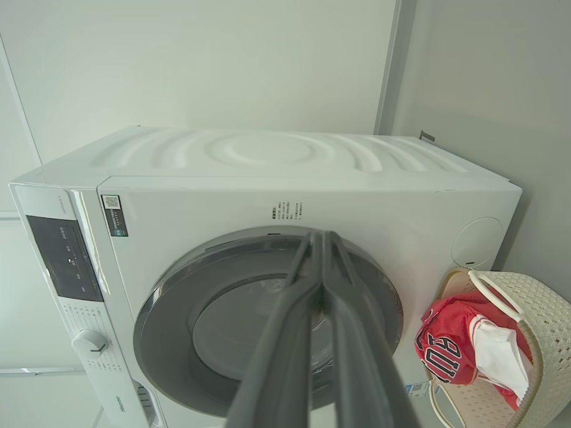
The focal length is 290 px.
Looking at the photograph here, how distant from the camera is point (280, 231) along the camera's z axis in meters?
0.356

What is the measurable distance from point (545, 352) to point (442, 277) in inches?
6.38

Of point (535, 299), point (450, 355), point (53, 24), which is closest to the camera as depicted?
point (535, 299)

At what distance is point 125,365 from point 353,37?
3.126 ft

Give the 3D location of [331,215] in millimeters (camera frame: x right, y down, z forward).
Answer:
(59, 2, 367)

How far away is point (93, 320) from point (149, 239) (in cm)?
18.9

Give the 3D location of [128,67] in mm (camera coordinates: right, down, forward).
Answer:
(-432, -405, 834)

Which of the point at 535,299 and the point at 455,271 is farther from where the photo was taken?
the point at 455,271

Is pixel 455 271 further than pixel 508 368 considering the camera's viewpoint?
Yes

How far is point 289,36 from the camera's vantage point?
0.827 metres

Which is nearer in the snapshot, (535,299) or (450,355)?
(535,299)

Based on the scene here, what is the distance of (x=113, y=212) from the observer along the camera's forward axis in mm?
364

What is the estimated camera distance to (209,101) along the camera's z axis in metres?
0.884

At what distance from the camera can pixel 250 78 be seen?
2.825 ft

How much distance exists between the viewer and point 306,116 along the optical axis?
920 mm

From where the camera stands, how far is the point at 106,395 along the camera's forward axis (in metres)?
0.528

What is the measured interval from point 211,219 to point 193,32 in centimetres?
68.0

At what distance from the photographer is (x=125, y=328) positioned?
0.461 meters

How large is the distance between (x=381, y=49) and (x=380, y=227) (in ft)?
2.354

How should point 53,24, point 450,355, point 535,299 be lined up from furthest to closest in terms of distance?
point 53,24 → point 450,355 → point 535,299

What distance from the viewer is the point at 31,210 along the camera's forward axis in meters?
0.371

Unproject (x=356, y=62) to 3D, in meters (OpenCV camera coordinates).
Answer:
(0.216, -0.461, 0.869)

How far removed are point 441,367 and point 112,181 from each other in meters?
0.517
